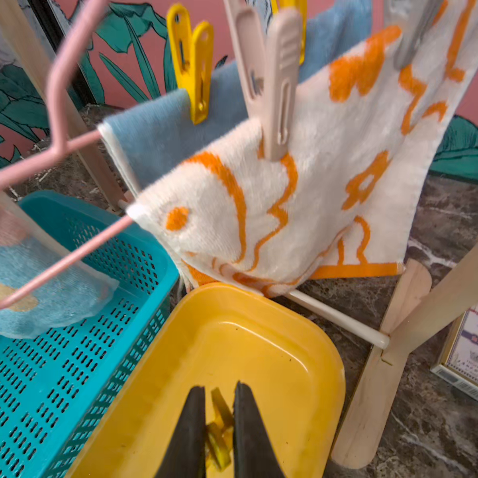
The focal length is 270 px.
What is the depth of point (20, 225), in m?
0.16
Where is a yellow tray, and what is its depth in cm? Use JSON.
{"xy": [228, 337], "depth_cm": 30.6}
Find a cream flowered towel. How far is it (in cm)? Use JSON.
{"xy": [260, 224], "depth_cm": 16.9}
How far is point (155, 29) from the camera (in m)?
0.51
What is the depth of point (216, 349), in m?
0.30
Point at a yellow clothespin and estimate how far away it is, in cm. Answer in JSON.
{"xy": [191, 42], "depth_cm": 13.0}
